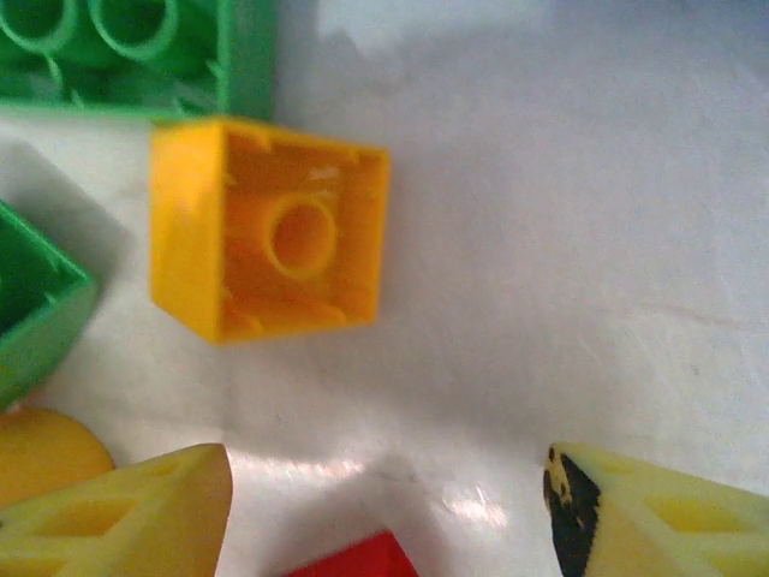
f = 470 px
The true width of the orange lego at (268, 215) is 4 cm.
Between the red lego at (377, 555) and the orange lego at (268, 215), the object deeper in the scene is the red lego.
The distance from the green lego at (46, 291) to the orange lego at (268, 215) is 5 cm.
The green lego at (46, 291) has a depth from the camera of 9 cm.
